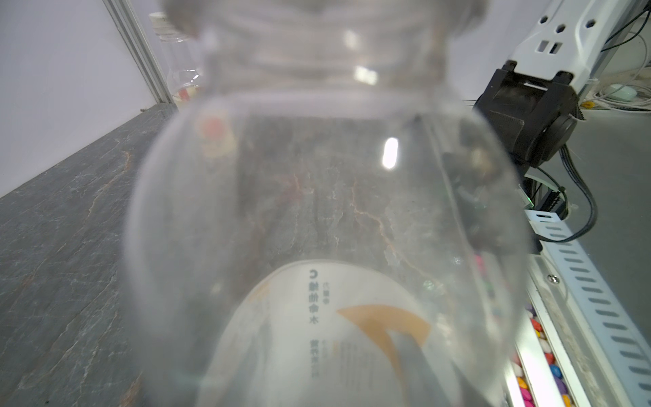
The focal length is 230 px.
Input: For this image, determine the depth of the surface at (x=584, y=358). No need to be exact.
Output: 19 cm
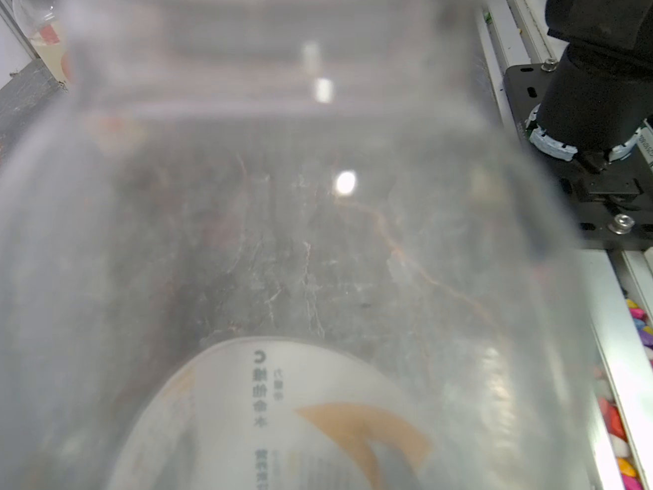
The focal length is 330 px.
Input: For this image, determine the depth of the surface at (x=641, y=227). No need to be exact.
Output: 25 cm
